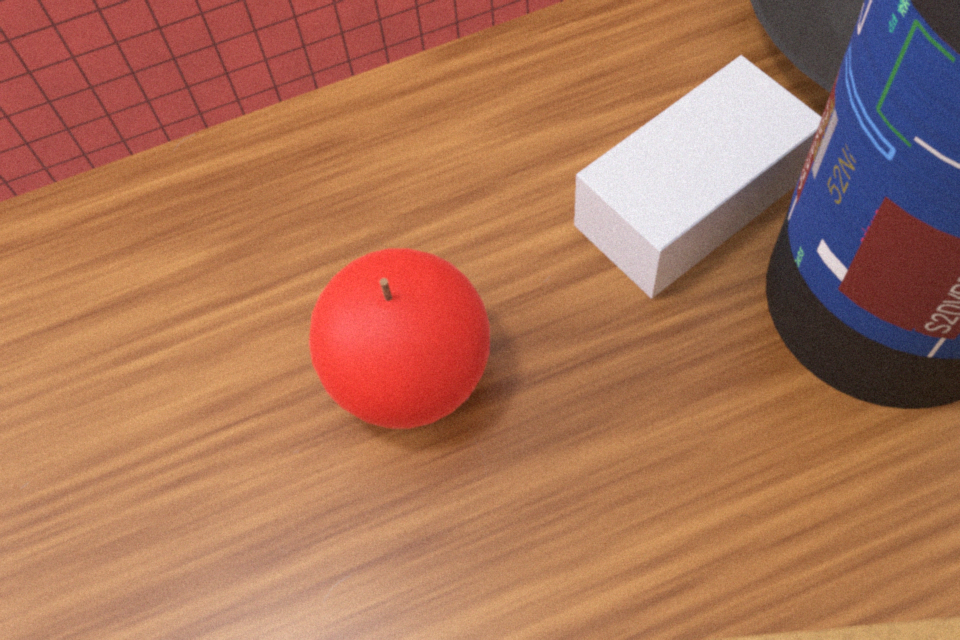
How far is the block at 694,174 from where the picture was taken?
approx. 35.1 centimetres
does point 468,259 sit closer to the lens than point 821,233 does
no
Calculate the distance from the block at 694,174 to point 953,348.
approx. 10.2 centimetres
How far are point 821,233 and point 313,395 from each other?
approx. 17.9 centimetres
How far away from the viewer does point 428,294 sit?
approx. 31.3 centimetres
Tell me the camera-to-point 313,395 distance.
approx. 35.8 centimetres
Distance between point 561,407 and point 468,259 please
approx. 6.9 centimetres
